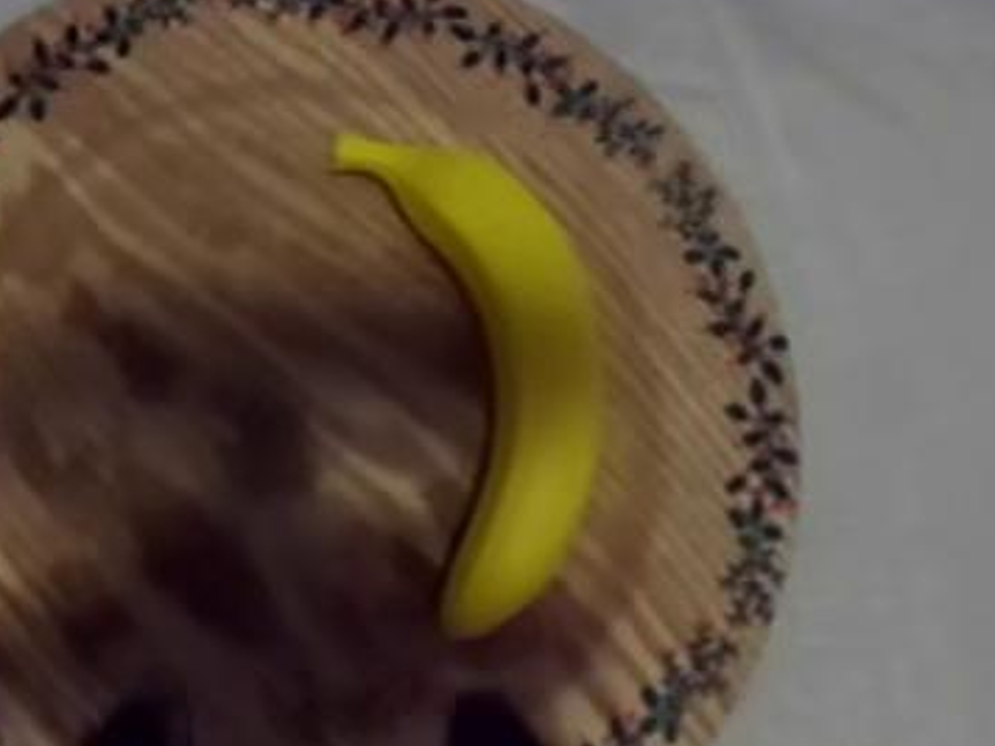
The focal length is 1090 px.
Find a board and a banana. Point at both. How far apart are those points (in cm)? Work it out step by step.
Board: at (163, 431), depth ~ 30.4 cm
Banana: at (526, 375), depth ~ 28.6 cm
Offset in the image plane ~ 10.0 cm
Depth offset = 30.4 - 28.6 = 1.8 cm
Straight-line distance = sqrt(offset in the image plane**2 + depth offset**2) = sqrt(10.0**2 + 1.8**2) = 10.2 cm
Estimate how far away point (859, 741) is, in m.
0.32
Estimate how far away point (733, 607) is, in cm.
31.0
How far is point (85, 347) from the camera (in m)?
0.30
